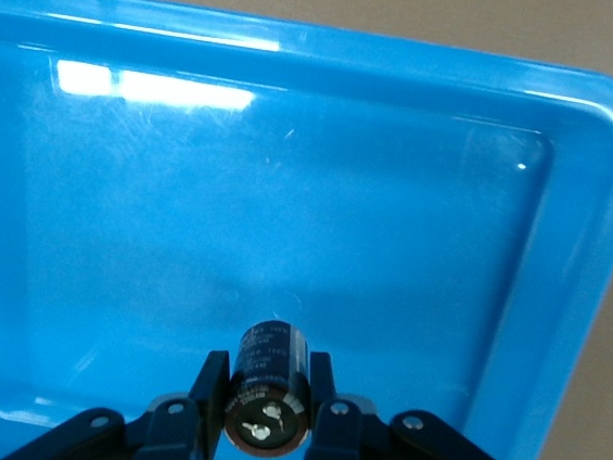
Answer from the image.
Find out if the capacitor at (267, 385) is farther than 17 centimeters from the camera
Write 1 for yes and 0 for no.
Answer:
0
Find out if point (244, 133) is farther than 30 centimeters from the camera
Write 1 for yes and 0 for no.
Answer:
0
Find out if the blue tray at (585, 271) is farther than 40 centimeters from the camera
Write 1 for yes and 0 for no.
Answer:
0
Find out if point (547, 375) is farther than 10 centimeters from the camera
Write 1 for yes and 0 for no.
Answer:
1
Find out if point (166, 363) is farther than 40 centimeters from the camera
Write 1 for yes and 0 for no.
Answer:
0
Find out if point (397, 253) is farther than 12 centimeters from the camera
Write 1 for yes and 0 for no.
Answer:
1
